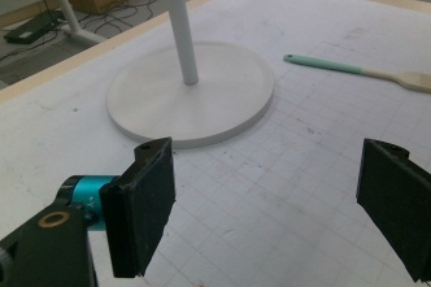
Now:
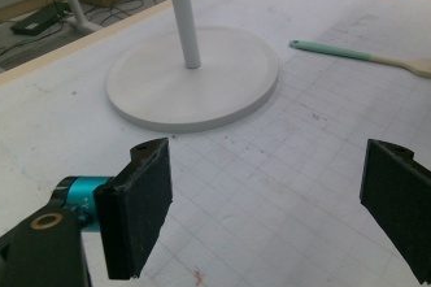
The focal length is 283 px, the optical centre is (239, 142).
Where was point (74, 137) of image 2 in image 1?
[77, 154]
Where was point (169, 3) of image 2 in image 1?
[166, 16]
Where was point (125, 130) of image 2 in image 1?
[127, 147]
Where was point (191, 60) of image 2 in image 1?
[189, 76]
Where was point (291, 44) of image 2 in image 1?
[285, 58]
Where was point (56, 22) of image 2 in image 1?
[50, 30]
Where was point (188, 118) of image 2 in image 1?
[188, 135]
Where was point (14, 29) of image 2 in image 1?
[8, 37]
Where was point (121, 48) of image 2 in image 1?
[120, 64]
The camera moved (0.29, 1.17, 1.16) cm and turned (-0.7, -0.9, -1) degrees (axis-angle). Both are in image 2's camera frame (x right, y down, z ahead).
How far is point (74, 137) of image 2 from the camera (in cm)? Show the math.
Match in image 1: (77, 154)
Lens distortion: small
Corrected for the turn = (77, 154) rotated by (0.7, 0.9, 1) degrees = (83, 148)
Disparity in y = 148 - 137 = 11 px
Pixels from centre = 148 - 142 = 6 px
Depth = (focal length × move down - pixels from centre × move ahead) / disparity = (283 × 1.17 - 6 × 1.16) / 11 = (331.11 - 6.96) / 11 = 324.15 / 11 = 29.5 cm
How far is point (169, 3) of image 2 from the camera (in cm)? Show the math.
Match in image 1: (166, 16)
Lens distortion: small
Corrected for the turn = (166, 16) rotated by (0.7, 0.9, 1) degrees = (173, 11)
Disparity in y = 11 - 3 = 8 px, too small to triangulate
Estimated depth ≈ 50.9 cm
